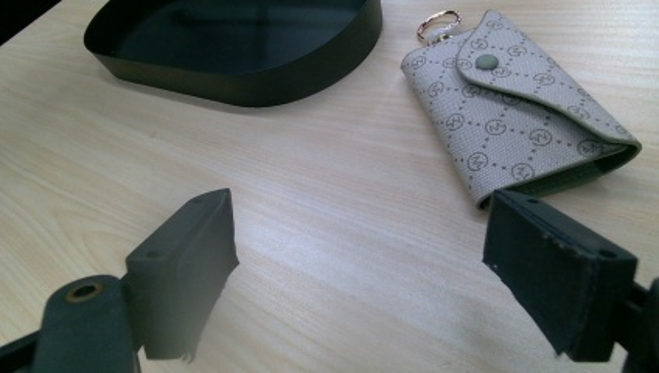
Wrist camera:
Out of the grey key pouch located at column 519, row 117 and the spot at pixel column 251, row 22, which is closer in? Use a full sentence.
For the grey key pouch located at column 519, row 117 versus the spot at pixel column 251, row 22, closer to the camera is the grey key pouch located at column 519, row 117.

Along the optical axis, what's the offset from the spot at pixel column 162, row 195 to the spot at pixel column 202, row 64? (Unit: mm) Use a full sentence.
Measured from the camera, the spot at pixel column 202, row 64 sits behind the spot at pixel column 162, row 195 by 71 millimetres.

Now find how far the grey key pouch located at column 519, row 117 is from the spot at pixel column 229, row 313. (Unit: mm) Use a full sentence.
Between the spot at pixel column 229, row 313 and the grey key pouch located at column 519, row 117, the distance is 159 millimetres.

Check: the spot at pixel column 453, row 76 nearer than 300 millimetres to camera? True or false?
true

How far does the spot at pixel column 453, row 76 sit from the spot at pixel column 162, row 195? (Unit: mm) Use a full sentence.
The distance from the spot at pixel column 162, row 195 to the spot at pixel column 453, row 76 is 183 millimetres.

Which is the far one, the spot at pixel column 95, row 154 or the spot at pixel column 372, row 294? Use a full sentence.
When the spot at pixel column 95, row 154 and the spot at pixel column 372, row 294 are compared by camera distance, the farther is the spot at pixel column 95, row 154.

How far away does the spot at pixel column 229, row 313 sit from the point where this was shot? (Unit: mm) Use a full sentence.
The spot at pixel column 229, row 313 has a depth from the camera of 158 millimetres.

